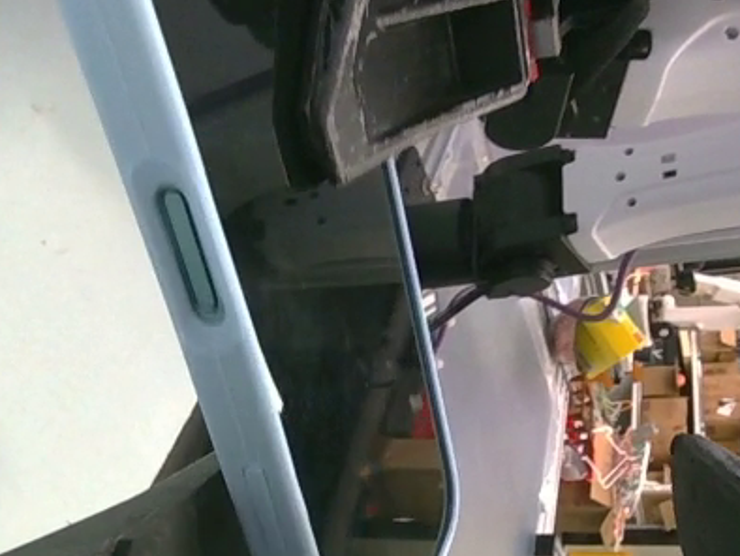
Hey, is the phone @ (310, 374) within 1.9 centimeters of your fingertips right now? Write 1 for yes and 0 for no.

0

